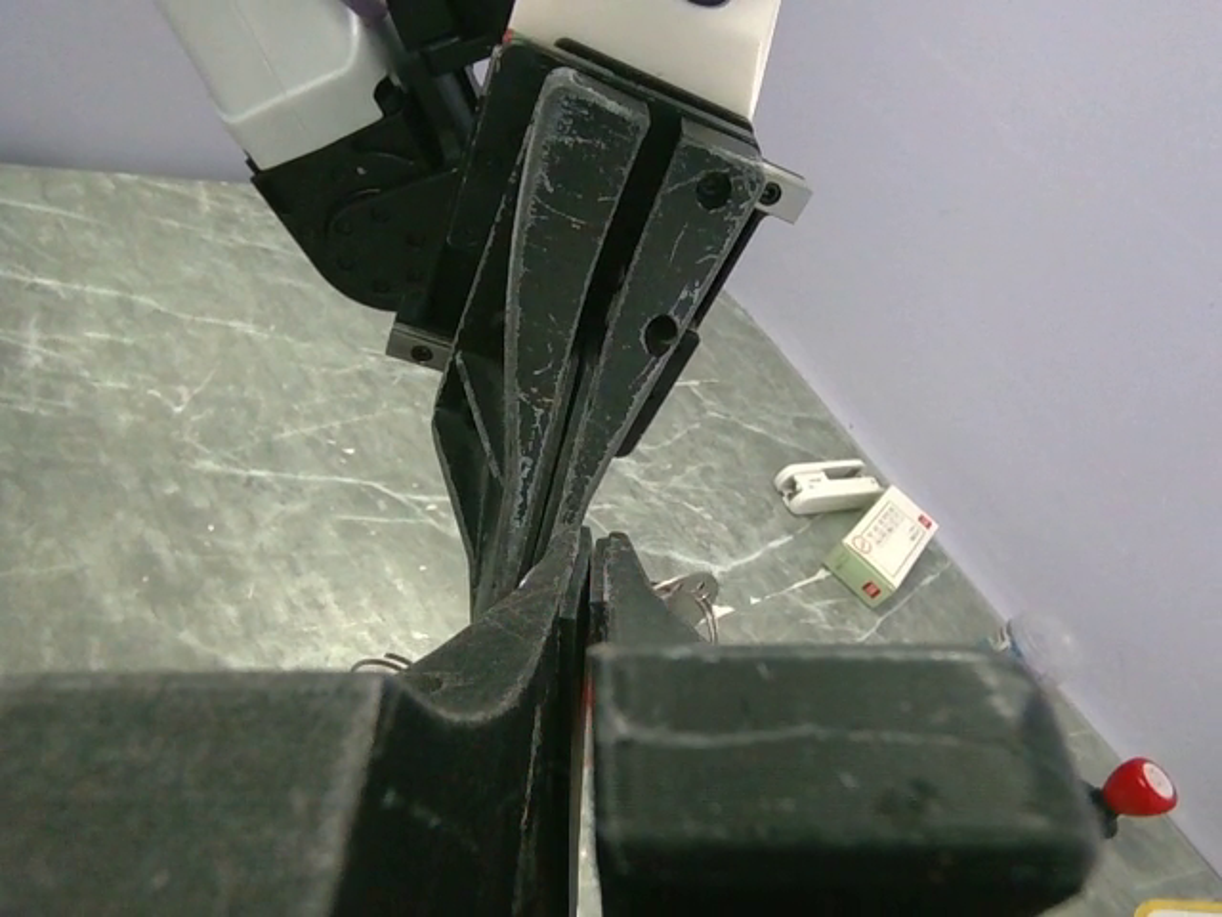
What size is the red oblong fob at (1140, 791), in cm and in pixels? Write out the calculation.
Actual span: about 4.1 cm
Edges: (1119, 813), (1162, 770)
Span in the image = sqrt((1162 - 1119)^2 + (813 - 770)^2) = 61 px
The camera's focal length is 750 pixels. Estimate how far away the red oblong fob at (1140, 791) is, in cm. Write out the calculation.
Depth = focal length * actual span / span in the image = 750 * 4.1 / 61 = 50.4 cm
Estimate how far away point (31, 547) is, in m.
0.38
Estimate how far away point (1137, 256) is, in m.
0.57
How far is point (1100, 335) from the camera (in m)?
0.60
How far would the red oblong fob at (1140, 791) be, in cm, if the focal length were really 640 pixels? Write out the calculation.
Depth = focal length * actual span / span in the image = 640 * 4.1 / 61 = 43.0 cm
